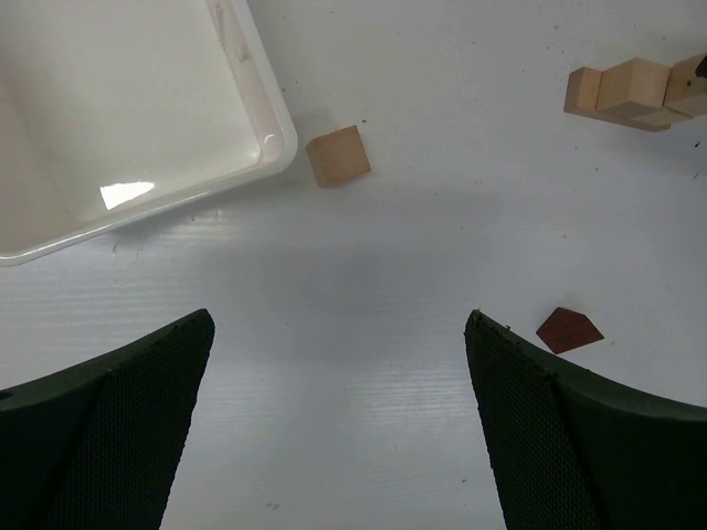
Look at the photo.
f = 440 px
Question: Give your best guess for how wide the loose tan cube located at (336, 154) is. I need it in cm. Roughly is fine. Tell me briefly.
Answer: 4 cm, roughly.

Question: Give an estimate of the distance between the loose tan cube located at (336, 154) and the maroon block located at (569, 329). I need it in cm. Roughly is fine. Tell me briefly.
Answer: Straight line: 23 cm.

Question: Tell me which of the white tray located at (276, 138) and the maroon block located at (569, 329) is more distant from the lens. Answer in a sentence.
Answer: The maroon block, it's more distant.

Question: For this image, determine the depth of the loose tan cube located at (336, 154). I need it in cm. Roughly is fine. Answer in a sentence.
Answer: It's roughly 27 cm from the lens.

